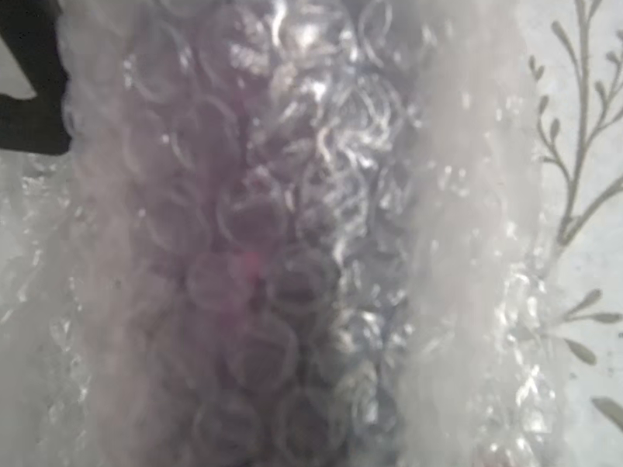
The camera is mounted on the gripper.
What's the camera depth reading for the spot at (546, 26)? ~11 cm
What's the camera depth reading for the spot at (526, 7)? ~11 cm
What's the camera depth reading for the spot at (569, 304)? ~11 cm
